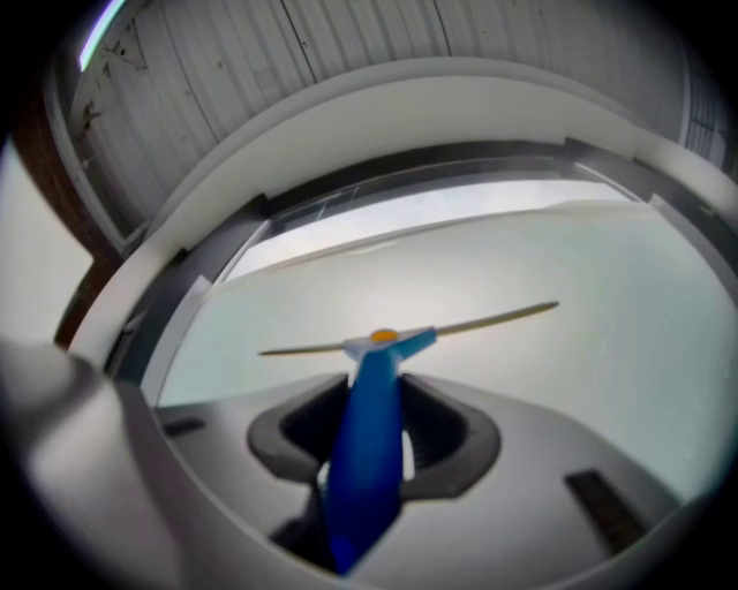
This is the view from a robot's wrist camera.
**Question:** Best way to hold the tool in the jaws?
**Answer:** Firmly by its handle

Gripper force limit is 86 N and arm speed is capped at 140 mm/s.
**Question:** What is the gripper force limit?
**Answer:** 86 N

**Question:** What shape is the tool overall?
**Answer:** Like a letter T

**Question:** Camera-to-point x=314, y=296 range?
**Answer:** 10.4 inches

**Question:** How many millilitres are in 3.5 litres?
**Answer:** There are 3,500 millilitres in 3.5 litres.

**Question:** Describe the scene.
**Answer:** A wide-angle view shows a gripper with dark jaws holding a blue-handled tool with a long thin crosspiece. Behind it is a large pale, smooth surface, possibly glass, with a dark frame. Whitish panelling with dark seams runs across the top.

